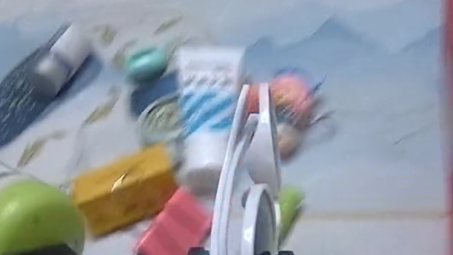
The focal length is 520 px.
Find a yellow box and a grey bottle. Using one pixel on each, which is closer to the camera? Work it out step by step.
Yellow box: pixel (126, 189), depth: about 32.8 cm
Grey bottle: pixel (61, 59), depth: about 45.8 cm
Comparison: 32.8 < 45.8
Closer to the camera: yellow box
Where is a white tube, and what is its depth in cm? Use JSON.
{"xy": [209, 99], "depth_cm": 36.6}
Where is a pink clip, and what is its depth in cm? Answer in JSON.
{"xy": [175, 233], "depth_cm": 31.6}
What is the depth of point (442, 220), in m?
0.30
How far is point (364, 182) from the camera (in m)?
0.34
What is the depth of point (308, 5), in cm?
49.8
